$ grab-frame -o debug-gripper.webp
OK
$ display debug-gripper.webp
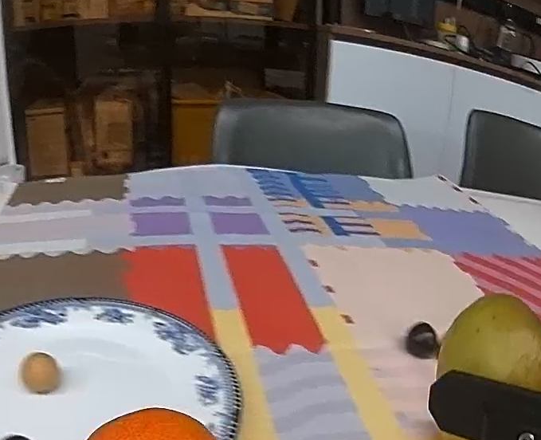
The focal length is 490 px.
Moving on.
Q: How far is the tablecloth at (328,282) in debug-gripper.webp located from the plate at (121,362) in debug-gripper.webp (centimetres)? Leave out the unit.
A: 22.0
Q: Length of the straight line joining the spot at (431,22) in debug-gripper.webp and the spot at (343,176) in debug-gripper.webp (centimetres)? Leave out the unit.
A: 114.4
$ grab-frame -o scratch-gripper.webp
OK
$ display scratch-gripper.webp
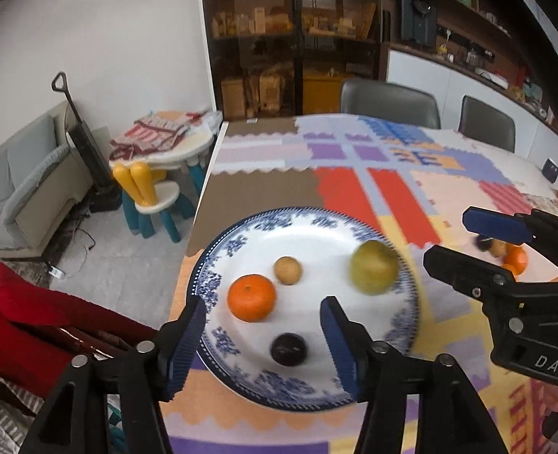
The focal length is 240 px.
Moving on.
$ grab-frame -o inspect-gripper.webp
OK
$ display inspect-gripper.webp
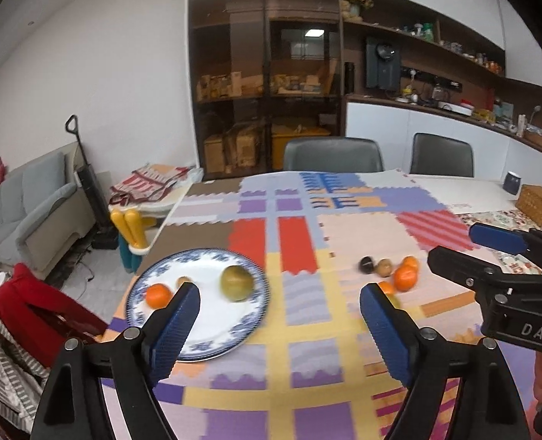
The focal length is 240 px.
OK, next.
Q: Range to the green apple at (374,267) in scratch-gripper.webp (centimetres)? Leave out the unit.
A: 18.9
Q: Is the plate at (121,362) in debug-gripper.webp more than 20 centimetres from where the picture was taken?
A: yes
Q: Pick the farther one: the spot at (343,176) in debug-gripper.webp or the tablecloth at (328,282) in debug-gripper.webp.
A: spot at (343,176) in debug-gripper.webp
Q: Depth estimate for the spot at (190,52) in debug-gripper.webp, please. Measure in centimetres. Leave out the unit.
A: 139.8
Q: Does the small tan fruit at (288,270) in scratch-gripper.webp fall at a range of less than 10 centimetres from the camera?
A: no
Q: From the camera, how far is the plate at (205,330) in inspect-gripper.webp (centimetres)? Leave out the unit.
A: 27.3
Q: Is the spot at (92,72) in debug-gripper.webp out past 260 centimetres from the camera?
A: no
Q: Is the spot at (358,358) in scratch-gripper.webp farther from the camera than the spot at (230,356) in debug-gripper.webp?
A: no
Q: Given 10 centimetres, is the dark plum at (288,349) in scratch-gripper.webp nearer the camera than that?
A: no
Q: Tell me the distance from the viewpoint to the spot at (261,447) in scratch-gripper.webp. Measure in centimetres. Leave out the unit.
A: 12.1
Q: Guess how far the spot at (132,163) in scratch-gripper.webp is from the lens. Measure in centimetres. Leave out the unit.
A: 93.1
